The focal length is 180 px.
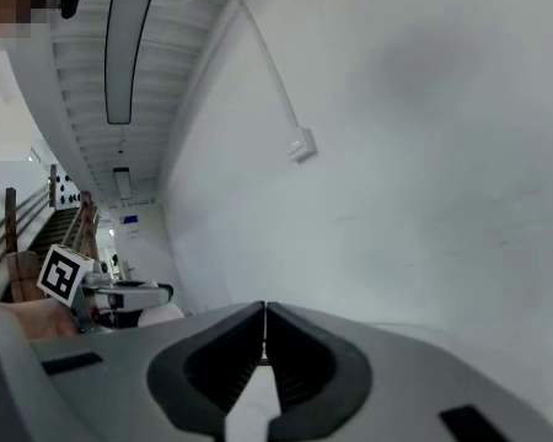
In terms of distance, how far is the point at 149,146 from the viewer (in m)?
2.042

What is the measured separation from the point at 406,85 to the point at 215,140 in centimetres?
98.5

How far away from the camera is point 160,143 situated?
2.064 m

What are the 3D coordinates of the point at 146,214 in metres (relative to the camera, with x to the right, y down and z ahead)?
(-2.028, -0.084, 2.544)

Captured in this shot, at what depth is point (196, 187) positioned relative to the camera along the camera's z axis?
1.384m

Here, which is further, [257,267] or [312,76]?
[257,267]

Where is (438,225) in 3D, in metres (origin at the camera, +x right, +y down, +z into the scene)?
(0.359, 0.014, 0.343)

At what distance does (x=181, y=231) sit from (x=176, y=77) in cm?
159.2

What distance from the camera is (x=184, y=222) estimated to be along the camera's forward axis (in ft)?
5.917

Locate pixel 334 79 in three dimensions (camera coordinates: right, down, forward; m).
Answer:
(0.173, -0.405, 0.440)

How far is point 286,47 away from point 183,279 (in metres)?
2.758

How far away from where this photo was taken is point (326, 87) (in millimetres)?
467

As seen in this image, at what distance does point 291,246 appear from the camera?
706 millimetres

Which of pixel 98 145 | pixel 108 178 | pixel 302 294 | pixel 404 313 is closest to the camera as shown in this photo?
pixel 404 313

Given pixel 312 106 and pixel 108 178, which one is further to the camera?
pixel 108 178

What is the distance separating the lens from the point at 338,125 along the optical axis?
1.556 feet

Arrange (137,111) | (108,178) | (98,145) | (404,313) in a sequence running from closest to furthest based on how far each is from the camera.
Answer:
(404,313) < (137,111) < (98,145) < (108,178)

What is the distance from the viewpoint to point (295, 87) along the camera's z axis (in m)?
0.545

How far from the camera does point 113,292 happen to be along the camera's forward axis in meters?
0.195

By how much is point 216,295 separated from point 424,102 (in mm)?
1673

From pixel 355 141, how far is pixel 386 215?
208 mm

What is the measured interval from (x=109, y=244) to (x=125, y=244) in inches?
124.20
